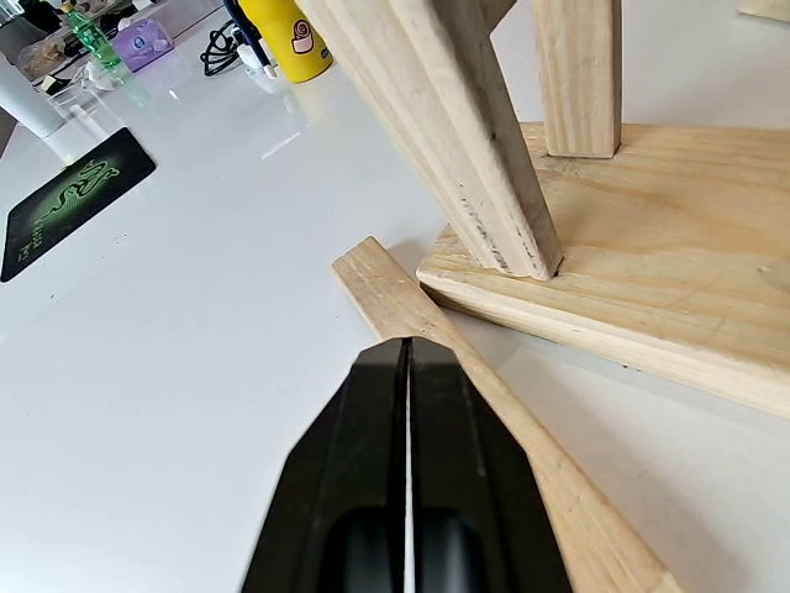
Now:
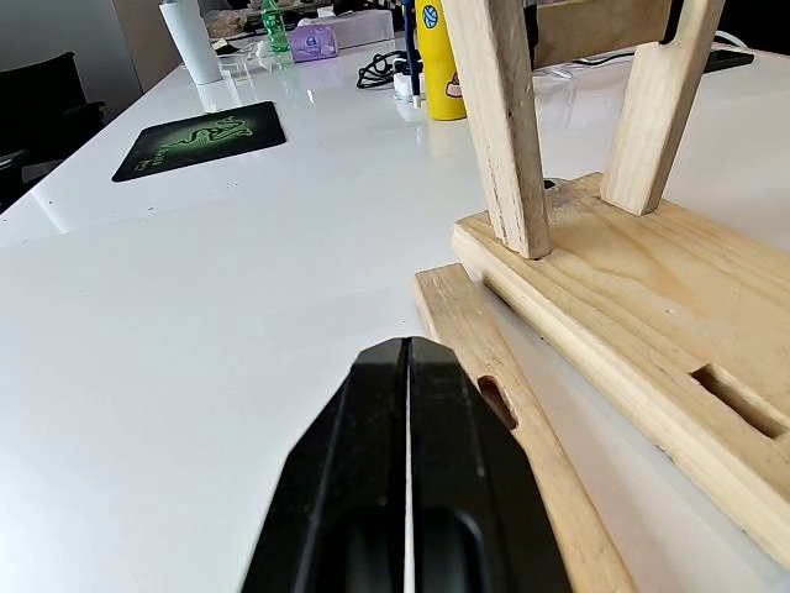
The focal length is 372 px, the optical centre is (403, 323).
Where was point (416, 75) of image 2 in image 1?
[257, 44]
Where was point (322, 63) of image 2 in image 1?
[162, 61]
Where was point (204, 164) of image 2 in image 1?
[85, 225]
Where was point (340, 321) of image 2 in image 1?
[278, 338]
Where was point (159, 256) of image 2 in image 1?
[81, 343]
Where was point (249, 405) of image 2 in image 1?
[225, 455]
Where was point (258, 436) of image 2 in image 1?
[244, 480]
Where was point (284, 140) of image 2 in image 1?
[154, 166]
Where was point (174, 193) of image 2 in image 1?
[68, 269]
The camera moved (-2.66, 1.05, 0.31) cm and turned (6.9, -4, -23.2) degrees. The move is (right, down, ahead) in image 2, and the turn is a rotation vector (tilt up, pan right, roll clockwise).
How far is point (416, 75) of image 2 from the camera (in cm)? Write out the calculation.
In image 1: (257, 44)
Lens distortion: small
Corrected for the turn = (257, 44) rotated by (-6.9, 4, 23.2) degrees = (397, 85)
Shift in x = 397 - 416 = -19 px
Pixels from centre = 397 - 403 = -6 px
Depth = (focal length * move right - pixels from centre * move ahead) / shift = (372 * (-2.66) - (-6) * 0.31) / (-19) = (-989.52 - (-1.86)) / (-19) = -987.66 / (-19) = 52.0 cm
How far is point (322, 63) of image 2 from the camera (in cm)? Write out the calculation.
In image 1: (162, 61)
Lens distortion: small
Corrected for the turn = (162, 61) rotated by (-6.9, 4, 23.2) degrees = (313, 70)
Shift in x = 313 - 322 = -9 px, too small to triangulate
Depth by eye ≈ 95.7 cm
